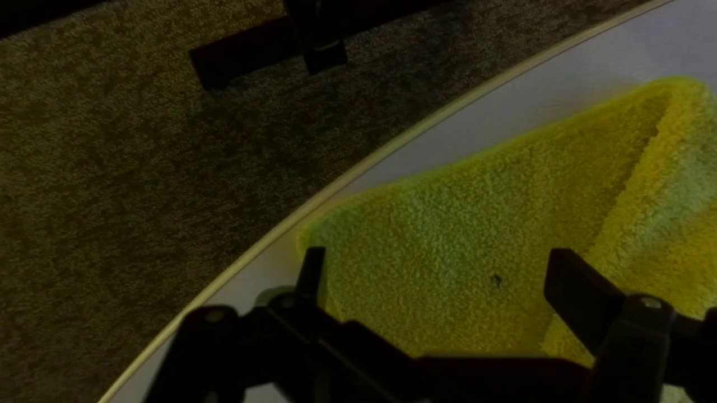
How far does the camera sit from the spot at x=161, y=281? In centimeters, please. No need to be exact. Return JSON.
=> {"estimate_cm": 94}
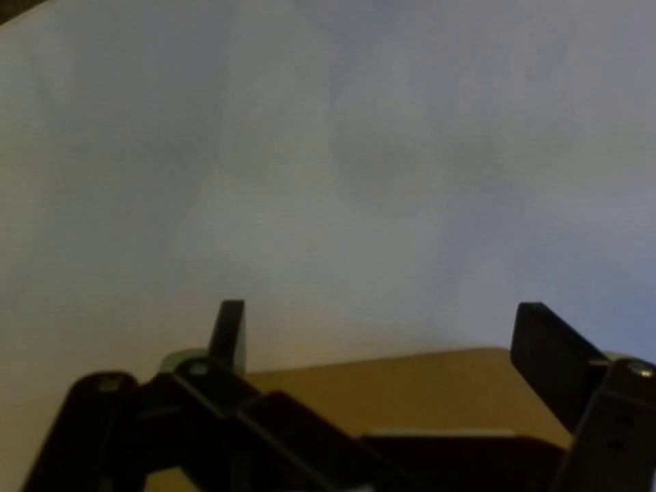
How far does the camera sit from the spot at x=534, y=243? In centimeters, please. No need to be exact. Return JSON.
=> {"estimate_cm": 52}
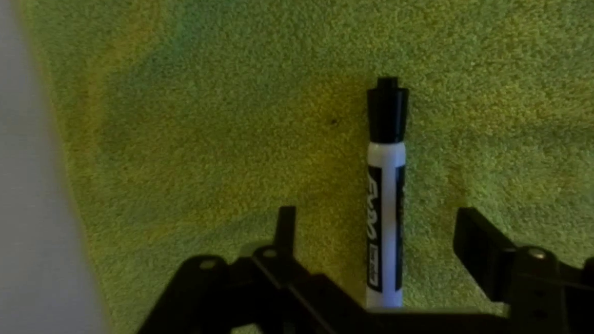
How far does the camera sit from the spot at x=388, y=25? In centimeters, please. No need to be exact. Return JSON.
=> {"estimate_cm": 17}
